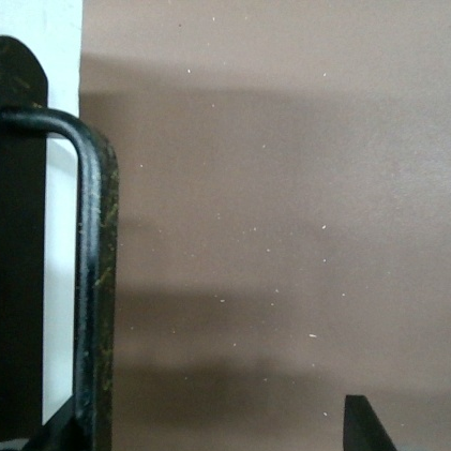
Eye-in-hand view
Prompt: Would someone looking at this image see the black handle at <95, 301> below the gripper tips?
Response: No.

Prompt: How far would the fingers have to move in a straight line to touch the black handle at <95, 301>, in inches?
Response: About 3.0 in.

